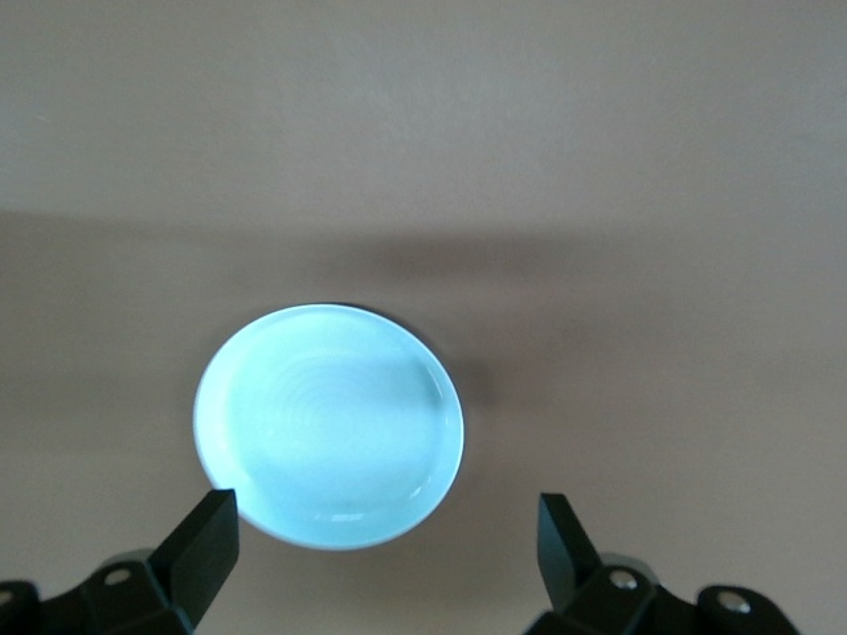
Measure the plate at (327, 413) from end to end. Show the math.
Real size: about 18.9 cm
Endpoints: (195, 426), (462, 426)
Size in pixels = 462 - 195 = 267 px
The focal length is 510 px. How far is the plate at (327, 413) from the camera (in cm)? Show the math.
Depth = focal length * real size / size in pixels = 510 * 18.9 / 267 = 36.1 cm
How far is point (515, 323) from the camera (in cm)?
34.3
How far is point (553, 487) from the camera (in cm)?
37.4
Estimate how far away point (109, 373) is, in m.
0.36
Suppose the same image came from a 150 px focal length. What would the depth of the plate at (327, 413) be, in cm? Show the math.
Depth = focal length * real size / size in pixels = 150 * 18.9 / 267 = 10.6 cm
